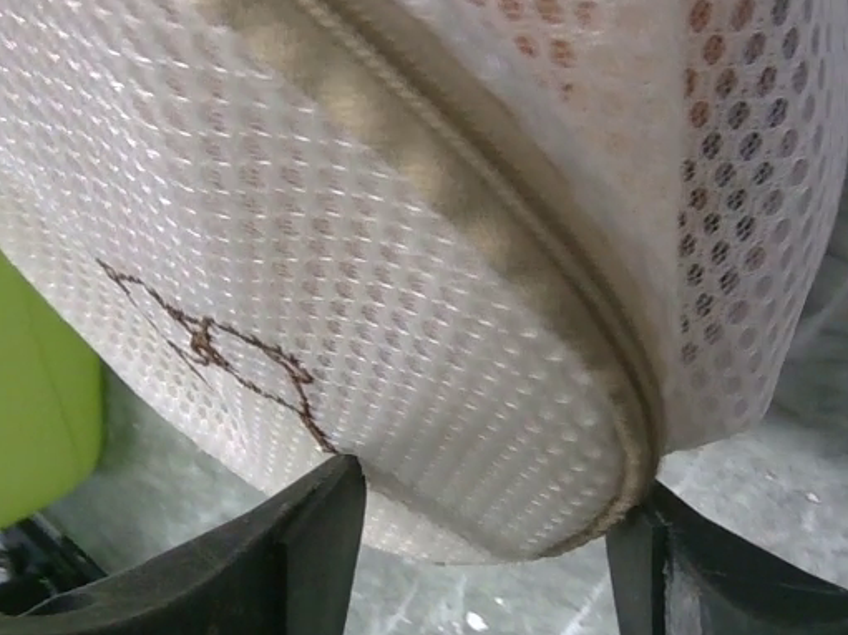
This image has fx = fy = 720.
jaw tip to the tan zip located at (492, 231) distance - 84 millimeters.
